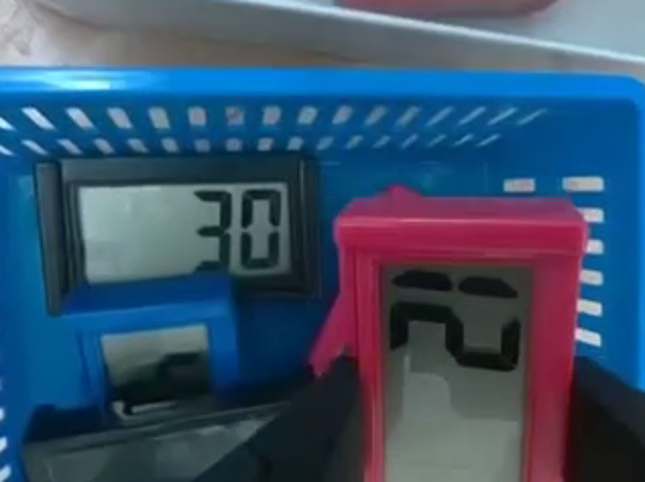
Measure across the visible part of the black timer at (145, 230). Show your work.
Physical size ~ 5.8 cm
Endpoints: (42, 238), (316, 218)
Apparent size = sqrt((316 - 42)**2 + (238 - 218)**2) = 275 px
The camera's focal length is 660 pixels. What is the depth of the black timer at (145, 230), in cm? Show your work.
Depth = focal length * physical size / apparent size = 660 * 5.8 / 275 = 13.9 cm
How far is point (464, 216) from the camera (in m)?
0.089
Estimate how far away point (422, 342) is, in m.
0.096
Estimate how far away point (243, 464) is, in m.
0.069
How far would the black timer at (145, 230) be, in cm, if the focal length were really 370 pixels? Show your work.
Depth = focal length * physical size / apparent size = 370 * 5.8 / 275 = 7.8 cm
